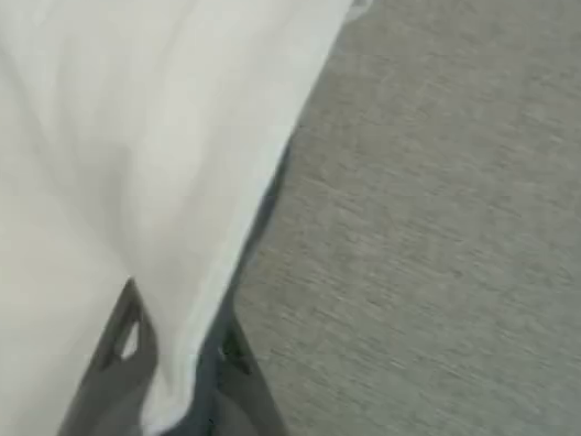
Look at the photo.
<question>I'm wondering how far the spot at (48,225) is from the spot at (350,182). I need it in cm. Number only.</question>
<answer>8.7</answer>
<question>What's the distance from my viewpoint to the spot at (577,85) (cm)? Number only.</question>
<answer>17.1</answer>
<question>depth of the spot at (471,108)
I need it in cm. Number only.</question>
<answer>16.5</answer>
